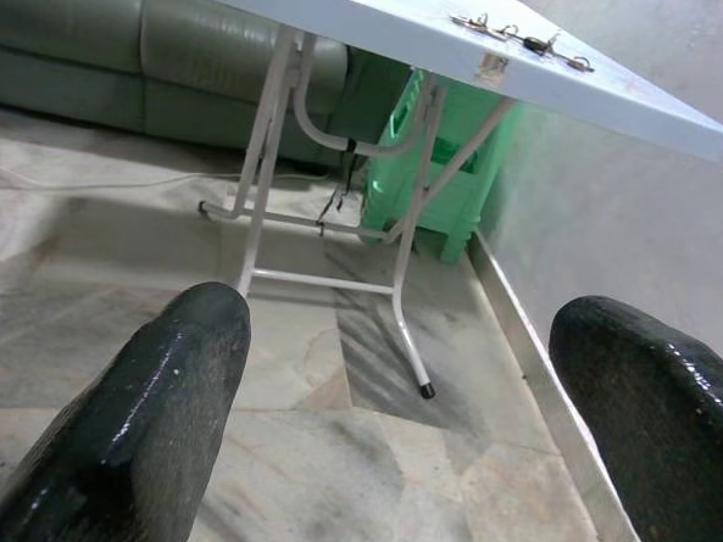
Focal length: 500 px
Of point 433,392 and point 655,443, the lower depth value goes to point 655,443.
Measured from the camera, point 98,330 is 0.970 m away.
Between point 362,356 and point 0,445, the more distant from the lens is point 362,356.
The picture puts point 362,509 at a depth of 0.873 m.
Measured point to point, point 655,443 and point 98,330 are 1.059 m apart.
The picture puts point 660,12 at a depth of 1.047 m.
The straight-line distance between point 660,12 and point 0,445 is 1.481 m.
